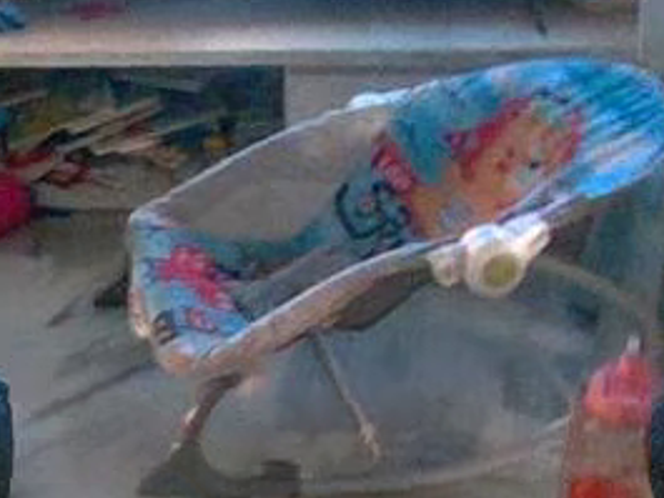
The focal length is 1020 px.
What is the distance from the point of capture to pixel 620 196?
1058 millimetres

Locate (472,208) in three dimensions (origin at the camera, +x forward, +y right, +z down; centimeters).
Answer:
(123.2, 16.3, -4.4)

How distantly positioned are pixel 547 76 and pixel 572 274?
0.316 meters

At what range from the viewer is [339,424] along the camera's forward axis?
1.211 metres

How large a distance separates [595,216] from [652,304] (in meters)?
0.135

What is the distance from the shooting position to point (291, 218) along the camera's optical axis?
1.283m

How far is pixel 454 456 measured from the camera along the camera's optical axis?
116.8 cm

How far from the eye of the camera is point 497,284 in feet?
3.322

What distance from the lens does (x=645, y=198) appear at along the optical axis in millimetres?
1095

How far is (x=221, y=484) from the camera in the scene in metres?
1.082

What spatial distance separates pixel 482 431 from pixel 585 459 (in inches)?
10.25

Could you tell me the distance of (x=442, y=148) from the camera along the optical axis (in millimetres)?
1289

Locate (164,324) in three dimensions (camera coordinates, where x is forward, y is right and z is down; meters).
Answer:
(1.071, -0.180, 0.081)

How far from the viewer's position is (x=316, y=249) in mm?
1265

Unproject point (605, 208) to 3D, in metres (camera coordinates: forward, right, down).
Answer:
(1.086, 0.279, -0.038)
